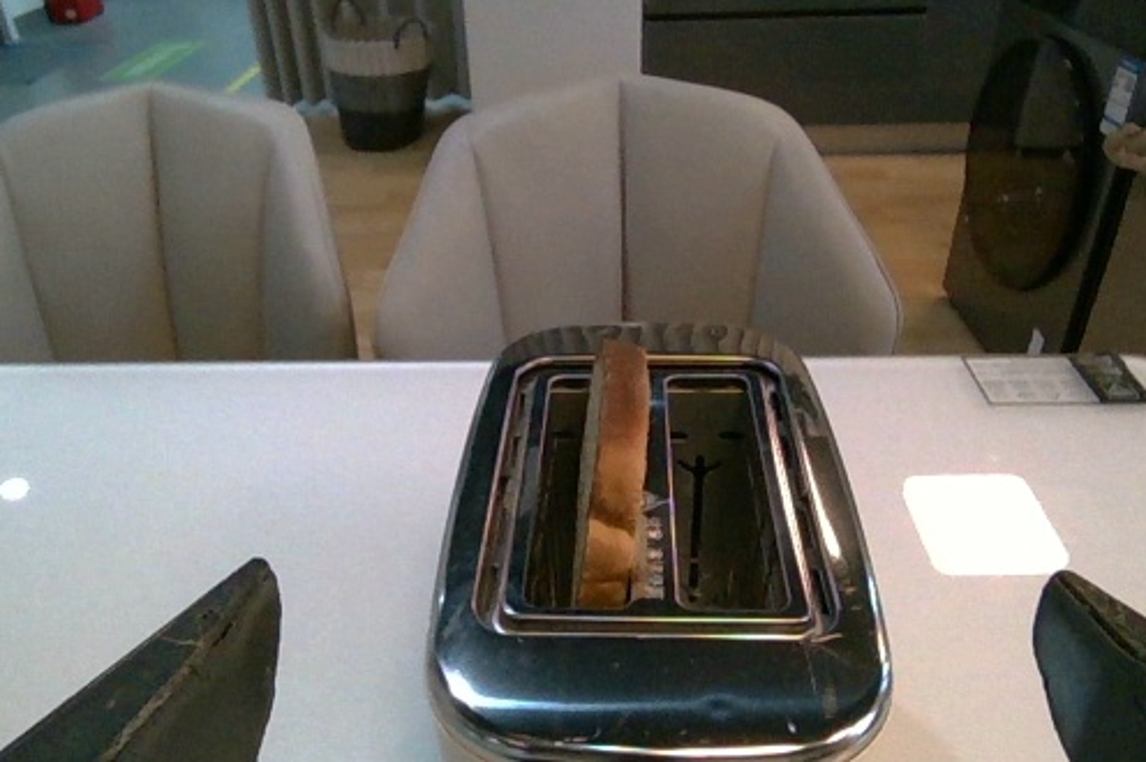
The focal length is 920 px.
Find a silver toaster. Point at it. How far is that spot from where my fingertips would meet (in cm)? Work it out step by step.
Where the fingertips would meet: pixel (651, 597), depth ≈ 10.0 cm
Silver toaster: pixel (659, 740), depth ≈ 25.8 cm
Forward = object depth - fingertip depth = 25.8 - 10.0 = 15.8 cm
Right of the fingertips ≈ 1.5 cm
Down from the fingertips ≈ 7.6 cm
Total distance = √(forward² + right² + down²) = √(15.8² + 1.5² + 7.6²) = 17.6 cm
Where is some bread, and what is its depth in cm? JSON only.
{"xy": [613, 451], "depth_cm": 31.8}
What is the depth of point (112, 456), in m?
0.692
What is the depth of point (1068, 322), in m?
1.805
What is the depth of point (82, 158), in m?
0.934
